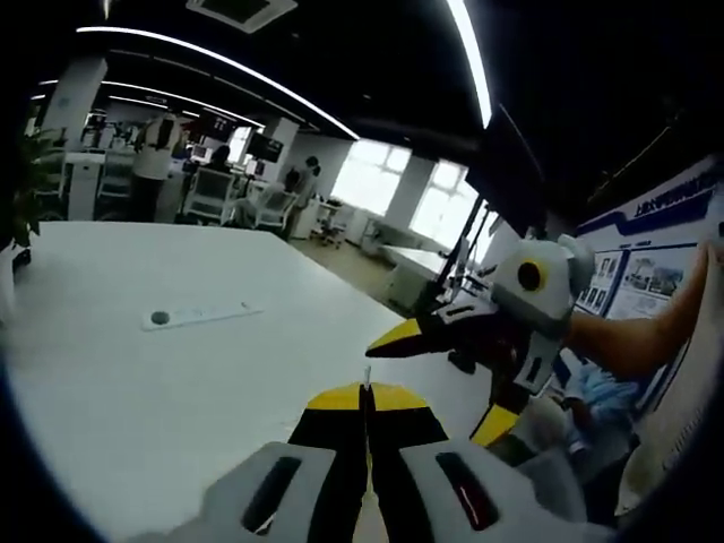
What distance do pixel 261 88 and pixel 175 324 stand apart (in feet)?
18.637

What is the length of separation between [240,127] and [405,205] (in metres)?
5.230

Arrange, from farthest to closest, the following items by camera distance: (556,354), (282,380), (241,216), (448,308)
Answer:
(241,216) → (282,380) → (448,308) → (556,354)

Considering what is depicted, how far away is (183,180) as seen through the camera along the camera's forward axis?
2173 mm

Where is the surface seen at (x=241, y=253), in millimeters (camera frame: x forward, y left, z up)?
(773, 444, 64)

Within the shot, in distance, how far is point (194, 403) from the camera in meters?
0.231

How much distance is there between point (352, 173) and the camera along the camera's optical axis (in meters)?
5.620

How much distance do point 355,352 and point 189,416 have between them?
1.270ft

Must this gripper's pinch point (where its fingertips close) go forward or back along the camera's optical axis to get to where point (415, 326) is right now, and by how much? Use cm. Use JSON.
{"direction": "forward", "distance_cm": 6.8}

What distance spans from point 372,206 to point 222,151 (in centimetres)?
371.9

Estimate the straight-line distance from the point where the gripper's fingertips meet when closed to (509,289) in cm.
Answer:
13.8

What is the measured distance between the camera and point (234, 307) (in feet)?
1.595

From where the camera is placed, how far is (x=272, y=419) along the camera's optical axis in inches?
10.99

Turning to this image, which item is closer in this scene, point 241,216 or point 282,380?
point 282,380

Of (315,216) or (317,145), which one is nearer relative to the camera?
(315,216)

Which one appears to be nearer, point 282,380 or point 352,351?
point 282,380

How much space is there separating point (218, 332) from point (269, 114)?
7.222 meters

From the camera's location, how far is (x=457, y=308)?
203mm

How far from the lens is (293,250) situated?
1.051 metres

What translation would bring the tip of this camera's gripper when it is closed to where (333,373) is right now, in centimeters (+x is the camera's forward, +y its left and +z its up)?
(31.0, 6.1, -14.8)

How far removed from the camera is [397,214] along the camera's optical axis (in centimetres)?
516.4

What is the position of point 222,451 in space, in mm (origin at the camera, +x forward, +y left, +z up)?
(190, 177, -222)

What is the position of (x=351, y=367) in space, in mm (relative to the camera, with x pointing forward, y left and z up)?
(477, 31, -201)

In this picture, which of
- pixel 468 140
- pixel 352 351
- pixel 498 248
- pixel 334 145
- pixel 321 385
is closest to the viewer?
pixel 321 385

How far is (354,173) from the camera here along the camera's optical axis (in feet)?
18.328

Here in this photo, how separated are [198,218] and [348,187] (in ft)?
13.457

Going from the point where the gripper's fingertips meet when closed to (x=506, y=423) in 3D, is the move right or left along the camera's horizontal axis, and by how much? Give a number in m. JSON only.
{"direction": "right", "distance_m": 0.087}
